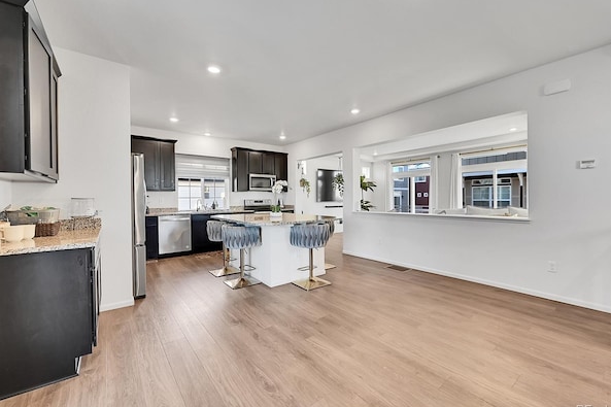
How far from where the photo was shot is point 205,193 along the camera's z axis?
6.85m

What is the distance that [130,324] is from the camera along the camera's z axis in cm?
270

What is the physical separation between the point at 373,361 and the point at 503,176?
243 inches

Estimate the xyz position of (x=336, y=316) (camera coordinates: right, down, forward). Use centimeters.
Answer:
(32, 115, 279)

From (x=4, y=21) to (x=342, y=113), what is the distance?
4058mm

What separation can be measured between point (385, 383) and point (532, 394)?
0.88m

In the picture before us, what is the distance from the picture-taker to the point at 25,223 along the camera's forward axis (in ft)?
7.25

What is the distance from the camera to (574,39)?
99.2 inches

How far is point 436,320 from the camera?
2.65 m

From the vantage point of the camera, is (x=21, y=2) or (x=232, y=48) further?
(x=232, y=48)

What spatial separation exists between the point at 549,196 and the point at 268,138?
5603 millimetres

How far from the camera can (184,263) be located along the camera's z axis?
522 centimetres

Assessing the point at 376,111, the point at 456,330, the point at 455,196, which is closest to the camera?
the point at 456,330

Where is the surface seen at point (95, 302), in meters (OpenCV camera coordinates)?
(-1.53, 0.72, 2.04)

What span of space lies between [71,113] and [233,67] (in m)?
1.71

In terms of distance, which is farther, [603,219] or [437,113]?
[437,113]

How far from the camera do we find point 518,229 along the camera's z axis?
10.9ft

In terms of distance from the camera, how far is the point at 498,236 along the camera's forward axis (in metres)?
3.50

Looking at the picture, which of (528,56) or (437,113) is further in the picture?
(437,113)

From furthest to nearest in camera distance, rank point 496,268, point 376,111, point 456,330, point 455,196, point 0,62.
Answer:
point 455,196
point 376,111
point 496,268
point 456,330
point 0,62

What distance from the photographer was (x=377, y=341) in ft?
7.55

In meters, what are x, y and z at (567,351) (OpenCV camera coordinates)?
(2.04, 1.15, 2.07)

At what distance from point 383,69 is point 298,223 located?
216cm
